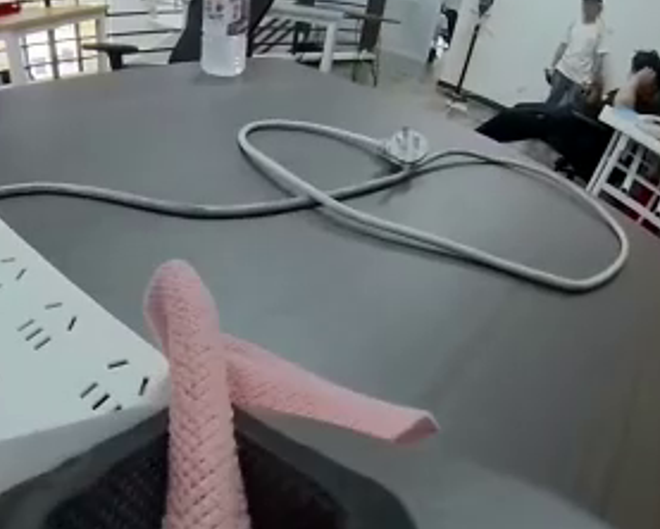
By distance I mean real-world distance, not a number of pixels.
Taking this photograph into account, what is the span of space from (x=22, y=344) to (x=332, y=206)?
0.230 m

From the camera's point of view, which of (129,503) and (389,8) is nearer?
(129,503)

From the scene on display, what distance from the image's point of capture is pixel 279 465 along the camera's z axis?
0.075 meters

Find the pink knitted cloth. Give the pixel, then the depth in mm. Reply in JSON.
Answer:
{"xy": [194, 501], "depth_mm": 69}

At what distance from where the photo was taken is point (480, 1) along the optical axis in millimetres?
3967

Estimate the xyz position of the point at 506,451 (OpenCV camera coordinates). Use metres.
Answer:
(0.091, 0.091, 0.174)

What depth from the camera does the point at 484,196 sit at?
1.270ft

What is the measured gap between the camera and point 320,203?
0.945ft

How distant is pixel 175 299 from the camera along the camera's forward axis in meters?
0.101

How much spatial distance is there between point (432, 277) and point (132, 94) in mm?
437

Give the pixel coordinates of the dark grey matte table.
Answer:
(582, 334)

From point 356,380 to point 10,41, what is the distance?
67.82 inches

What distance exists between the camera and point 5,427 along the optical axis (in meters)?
0.082

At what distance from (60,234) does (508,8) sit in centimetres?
531.7

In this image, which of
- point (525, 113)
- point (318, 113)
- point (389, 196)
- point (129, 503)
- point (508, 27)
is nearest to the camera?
point (129, 503)

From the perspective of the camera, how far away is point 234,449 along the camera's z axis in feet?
0.272

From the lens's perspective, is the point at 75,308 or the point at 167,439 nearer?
the point at 167,439

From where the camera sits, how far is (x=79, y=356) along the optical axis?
111 millimetres

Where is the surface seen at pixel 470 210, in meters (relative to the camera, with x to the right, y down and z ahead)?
(0.136, -0.048, 0.354)
